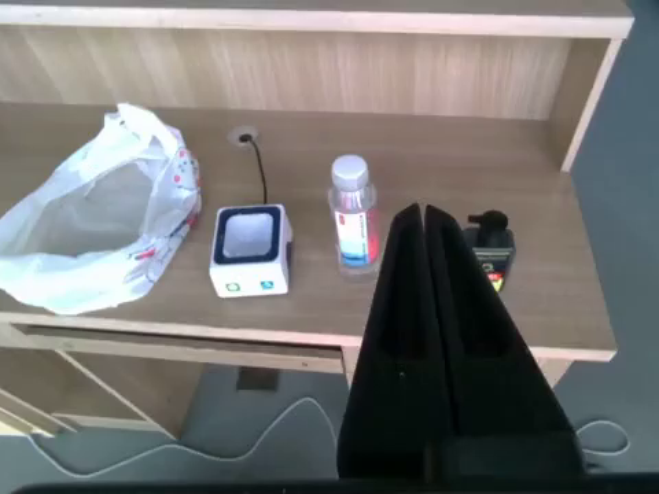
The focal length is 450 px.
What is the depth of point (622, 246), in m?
1.66
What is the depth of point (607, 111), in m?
2.09
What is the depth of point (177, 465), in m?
1.08
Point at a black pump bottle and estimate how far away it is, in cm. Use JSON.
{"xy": [496, 257], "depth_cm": 55.6}
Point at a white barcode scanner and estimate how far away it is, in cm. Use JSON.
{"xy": [250, 251], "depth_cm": 58.9}
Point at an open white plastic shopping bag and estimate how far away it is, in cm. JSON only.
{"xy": [83, 227], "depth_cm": 68.1}
